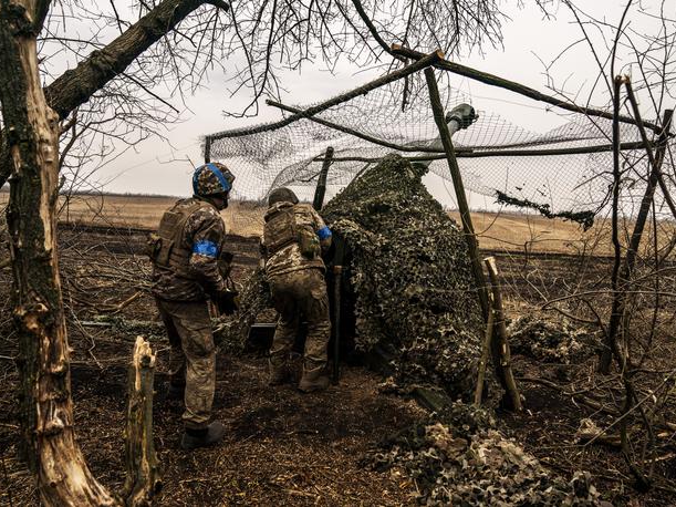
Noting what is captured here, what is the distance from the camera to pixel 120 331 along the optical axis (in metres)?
6.09

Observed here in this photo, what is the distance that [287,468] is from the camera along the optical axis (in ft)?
12.0

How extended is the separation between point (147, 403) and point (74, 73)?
9.25ft

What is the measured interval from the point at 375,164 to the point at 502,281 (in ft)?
25.4

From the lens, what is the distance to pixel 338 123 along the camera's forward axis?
550 centimetres

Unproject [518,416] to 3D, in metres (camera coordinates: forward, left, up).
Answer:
(4.42, -1.59, -1.44)

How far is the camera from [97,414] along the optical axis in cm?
435

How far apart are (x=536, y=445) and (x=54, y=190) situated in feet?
12.3

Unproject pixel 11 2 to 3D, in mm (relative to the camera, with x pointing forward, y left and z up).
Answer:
(2135, 1342, 1032)

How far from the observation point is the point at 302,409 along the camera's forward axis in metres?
4.62

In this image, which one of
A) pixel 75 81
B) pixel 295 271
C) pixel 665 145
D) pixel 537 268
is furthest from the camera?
pixel 295 271

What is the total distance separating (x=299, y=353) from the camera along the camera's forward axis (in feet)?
19.3

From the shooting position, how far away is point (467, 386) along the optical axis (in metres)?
4.51

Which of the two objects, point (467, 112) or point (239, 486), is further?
point (467, 112)

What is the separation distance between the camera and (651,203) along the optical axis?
8.92 feet

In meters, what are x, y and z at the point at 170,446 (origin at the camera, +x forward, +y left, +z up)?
(3.95, 1.28, -1.48)

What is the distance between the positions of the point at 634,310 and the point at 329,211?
374cm

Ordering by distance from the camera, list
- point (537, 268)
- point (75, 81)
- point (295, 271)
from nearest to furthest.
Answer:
1. point (537, 268)
2. point (75, 81)
3. point (295, 271)

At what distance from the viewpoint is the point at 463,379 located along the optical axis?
179 inches

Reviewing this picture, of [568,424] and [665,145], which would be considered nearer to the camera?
[665,145]

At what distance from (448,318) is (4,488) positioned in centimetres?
365

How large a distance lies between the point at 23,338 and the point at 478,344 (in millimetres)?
3669
